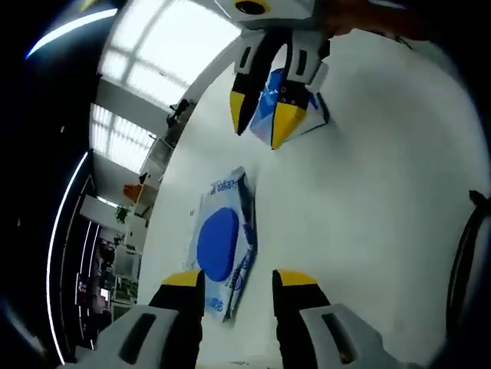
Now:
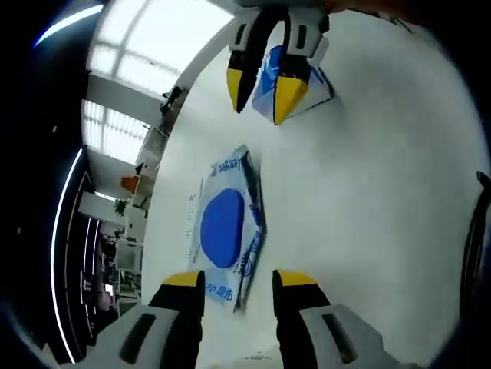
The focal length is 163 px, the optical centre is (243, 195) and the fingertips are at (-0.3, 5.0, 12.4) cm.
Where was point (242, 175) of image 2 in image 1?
[238, 196]
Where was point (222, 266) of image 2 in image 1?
[215, 280]
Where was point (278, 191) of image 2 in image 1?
[270, 212]
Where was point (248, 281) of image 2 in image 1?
[238, 294]
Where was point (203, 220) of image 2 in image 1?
[200, 235]
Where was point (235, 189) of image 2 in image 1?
[230, 208]
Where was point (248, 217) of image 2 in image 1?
[241, 236]
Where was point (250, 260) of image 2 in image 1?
[241, 275]
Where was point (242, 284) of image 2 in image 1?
[233, 297]
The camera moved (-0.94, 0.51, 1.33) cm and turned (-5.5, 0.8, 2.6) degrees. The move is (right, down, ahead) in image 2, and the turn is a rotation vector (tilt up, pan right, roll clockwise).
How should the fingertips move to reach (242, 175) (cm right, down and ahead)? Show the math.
Match in image 1: (238, 196)
Lens distortion: small
Corrected for the turn = (238, 196) rotated by (5.5, -0.8, -2.6) degrees = (235, 181)
Disparity in x = 235 − 242 = -7 px, too small to triangulate
Depth ≈ 20.9 cm
Right of the camera = (x − centre x) × depth ÷ focal length = (242 − 243) × 20.9 ÷ 163 = -0.1 cm
Down from the camera = (y − centre y) × depth ÷ focal length = (175 − 195) × 20.9 ÷ 163 = -2.6 cm
From the fingertips = (right, down, depth) − fingertips = (-0.1, -2.6, 20.9) − (-0.3, 5.0, 12.4) = (0.2, -7.6, 8.5) cm
Is that point where the fingertips would close? no
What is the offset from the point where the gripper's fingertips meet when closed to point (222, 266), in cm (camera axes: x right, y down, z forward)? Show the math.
Match in image 1: (215, 280)
Lens distortion: too large to triangulate
Depth ≈ 20.1 cm
Right of the camera ≈ -2.7 cm
Down from the camera ≈ 9.4 cm
From the fingertips = (right, down, depth) − fingertips = (-2.7, 9.4, 20.1) − (-0.3, 5.0, 12.4) = (-2.4, 4.4, 7.7) cm
Is that point where the fingertips would close? no
